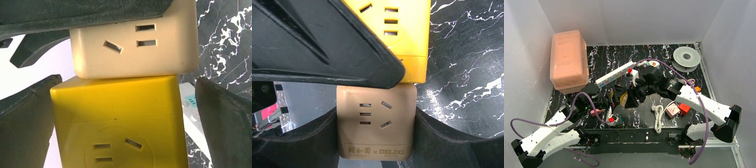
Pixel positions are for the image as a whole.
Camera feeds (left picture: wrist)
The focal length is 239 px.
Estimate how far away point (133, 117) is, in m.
0.101
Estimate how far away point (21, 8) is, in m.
0.096
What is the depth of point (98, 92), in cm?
10.1
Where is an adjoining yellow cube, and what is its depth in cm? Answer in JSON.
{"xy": [119, 138], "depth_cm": 10.3}
